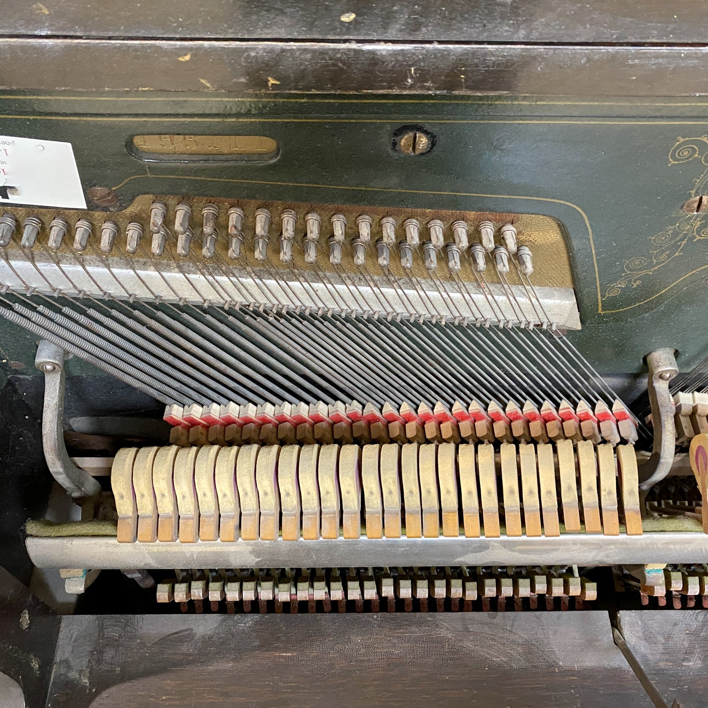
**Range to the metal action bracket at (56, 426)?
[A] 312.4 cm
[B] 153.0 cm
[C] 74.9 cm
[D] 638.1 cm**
C

